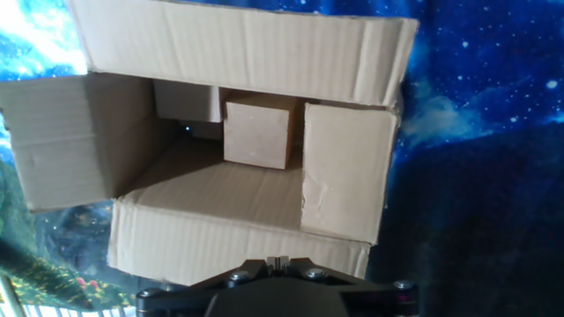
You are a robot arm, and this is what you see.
In camera coordinates, the point at 333,118 has a depth of 9.8 inches.
The distance between the lens and the point at 361,185 is 10.5 inches.
Between the point at 38,280 and the point at 464,139, the distance is 24.5 inches.
Relative to the camera, the point at 56,31 sits at a depth of 16.2 inches.
The estimated depth of the point at 275,135 from the camera is 13.6 inches.
The direct distance between the point at 333,118 and the point at 542,202 works out to 10.9 inches.
Between the point at 464,139 and the point at 38,280, the object deeper in the scene is the point at 38,280.
